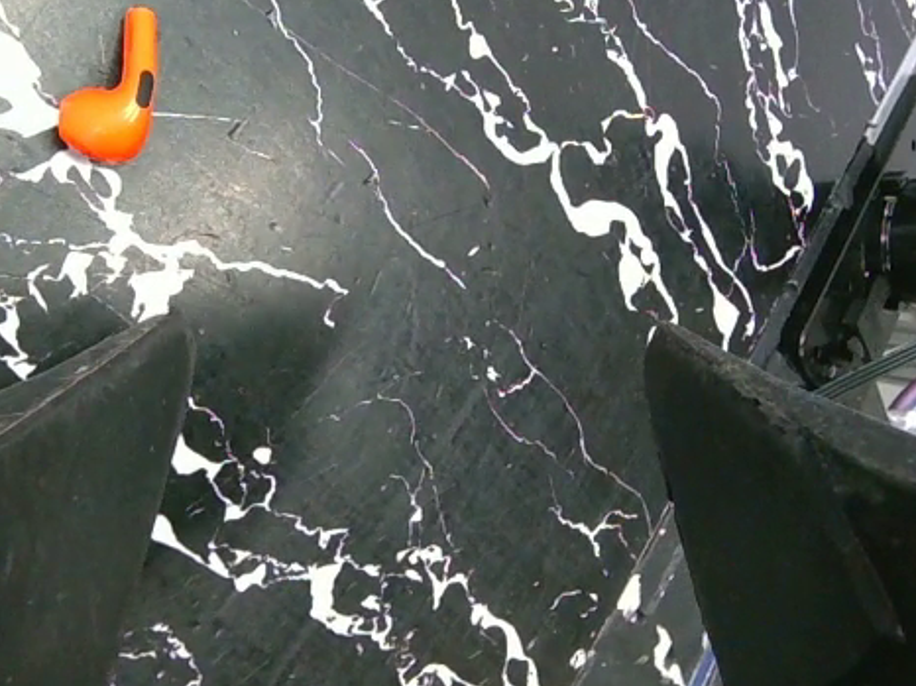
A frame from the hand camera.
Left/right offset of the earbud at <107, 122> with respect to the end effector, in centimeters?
5.8 cm left

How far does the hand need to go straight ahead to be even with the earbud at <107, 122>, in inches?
1.1 in

